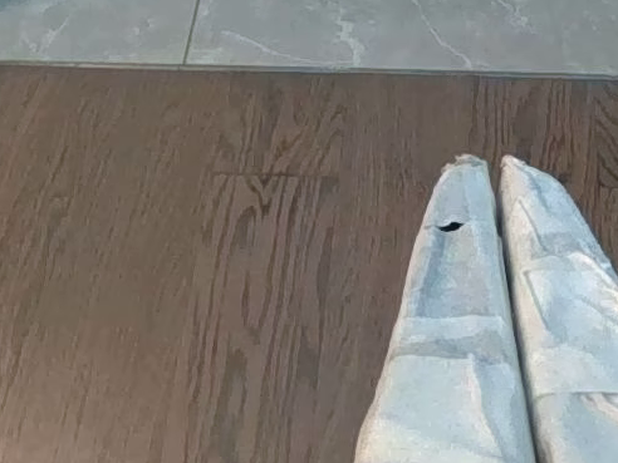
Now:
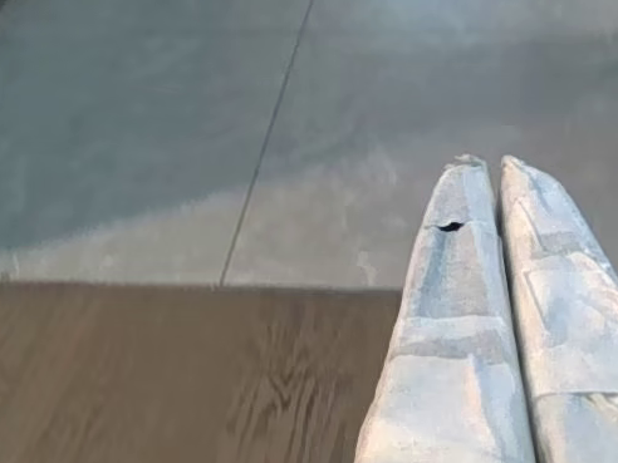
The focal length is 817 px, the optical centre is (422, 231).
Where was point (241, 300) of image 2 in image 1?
[209, 84]
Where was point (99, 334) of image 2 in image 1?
[50, 126]
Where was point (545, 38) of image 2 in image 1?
out of view
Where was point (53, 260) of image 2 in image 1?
out of view
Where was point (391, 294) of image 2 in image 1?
[380, 77]
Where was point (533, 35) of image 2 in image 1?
out of view
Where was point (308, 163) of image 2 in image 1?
out of view
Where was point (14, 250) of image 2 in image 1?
out of view
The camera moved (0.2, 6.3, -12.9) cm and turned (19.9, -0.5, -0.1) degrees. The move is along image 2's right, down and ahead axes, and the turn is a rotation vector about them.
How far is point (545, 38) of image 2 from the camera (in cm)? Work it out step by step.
In image 1: out of view, so can't triangulate
Depth ~ 145.2 cm
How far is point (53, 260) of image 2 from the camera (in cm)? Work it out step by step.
In image 1: out of view, so can't triangulate
Depth ~ 107.8 cm
